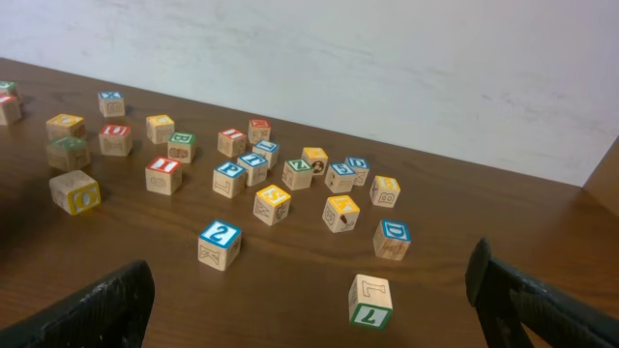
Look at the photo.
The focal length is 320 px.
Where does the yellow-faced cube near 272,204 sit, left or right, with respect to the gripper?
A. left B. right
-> A.
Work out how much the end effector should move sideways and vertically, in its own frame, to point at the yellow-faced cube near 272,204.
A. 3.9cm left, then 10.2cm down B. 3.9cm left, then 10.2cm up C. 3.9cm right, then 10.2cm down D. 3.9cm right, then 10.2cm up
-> A.
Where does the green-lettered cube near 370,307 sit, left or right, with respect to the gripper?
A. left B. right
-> B.
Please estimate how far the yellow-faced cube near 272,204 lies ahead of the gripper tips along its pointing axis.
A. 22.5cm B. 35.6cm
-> A.
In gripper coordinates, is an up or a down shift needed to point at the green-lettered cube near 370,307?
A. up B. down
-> B.
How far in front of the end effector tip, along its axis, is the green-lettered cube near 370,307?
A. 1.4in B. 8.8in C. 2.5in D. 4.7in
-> D.
